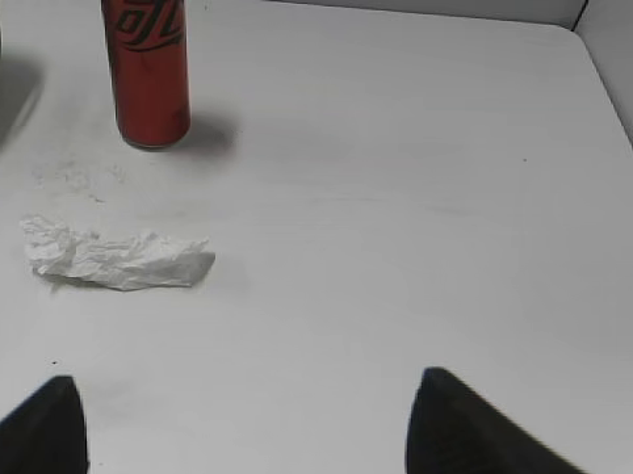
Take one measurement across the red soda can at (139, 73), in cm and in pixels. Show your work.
Actual size ≈ 5.1 cm
Edges: (112, 75), (187, 72)
Size in pixels = √((187 - 112)² + (75 - 72)²) = 75 px
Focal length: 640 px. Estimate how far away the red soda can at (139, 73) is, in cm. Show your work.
Distance from the camera = focal length · actual size / size in pixels = 640 · 5.1 / 75 = 43.5 cm
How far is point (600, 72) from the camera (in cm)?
57.8
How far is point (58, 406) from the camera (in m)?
0.104
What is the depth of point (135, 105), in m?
0.452
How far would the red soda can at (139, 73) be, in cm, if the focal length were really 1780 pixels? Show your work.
Distance from the camera = focal length · actual size / size in pixels = 1780 · 5.1 / 75 = 121.0 cm
